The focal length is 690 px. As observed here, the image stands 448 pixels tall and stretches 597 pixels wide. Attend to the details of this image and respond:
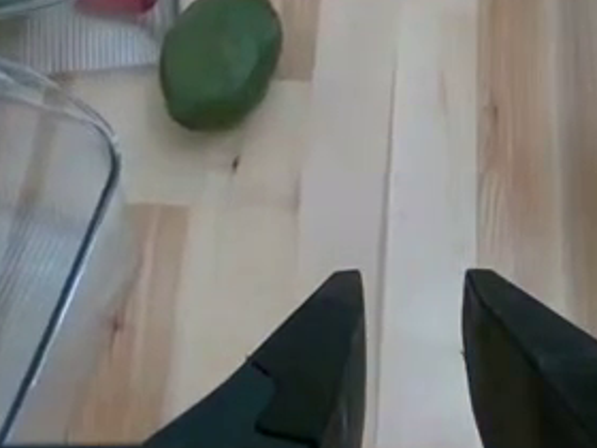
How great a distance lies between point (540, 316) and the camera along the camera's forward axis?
3.35 inches

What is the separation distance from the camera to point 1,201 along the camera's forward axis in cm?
34.2

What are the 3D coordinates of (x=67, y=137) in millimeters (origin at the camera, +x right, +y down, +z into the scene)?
(-115, -43, 353)

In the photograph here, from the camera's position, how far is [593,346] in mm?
76

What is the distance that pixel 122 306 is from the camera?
0.326m

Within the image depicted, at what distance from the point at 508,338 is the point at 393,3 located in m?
0.328

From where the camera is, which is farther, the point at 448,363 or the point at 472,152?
the point at 472,152

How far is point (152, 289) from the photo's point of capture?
0.329 m

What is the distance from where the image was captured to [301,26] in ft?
1.227

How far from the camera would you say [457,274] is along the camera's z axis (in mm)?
330

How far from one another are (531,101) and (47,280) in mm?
258

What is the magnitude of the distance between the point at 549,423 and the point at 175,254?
27.5 centimetres

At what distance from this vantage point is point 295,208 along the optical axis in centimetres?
34.1

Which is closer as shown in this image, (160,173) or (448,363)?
(448,363)

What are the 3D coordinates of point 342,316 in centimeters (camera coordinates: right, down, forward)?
(0.6, 1.1, 8.7)

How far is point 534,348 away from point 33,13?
0.363 metres

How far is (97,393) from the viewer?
12.37 inches

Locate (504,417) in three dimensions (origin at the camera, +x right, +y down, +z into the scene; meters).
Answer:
(0.026, 0.024, 0.087)

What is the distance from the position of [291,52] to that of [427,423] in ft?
0.657

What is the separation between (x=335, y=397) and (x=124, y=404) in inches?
10.42
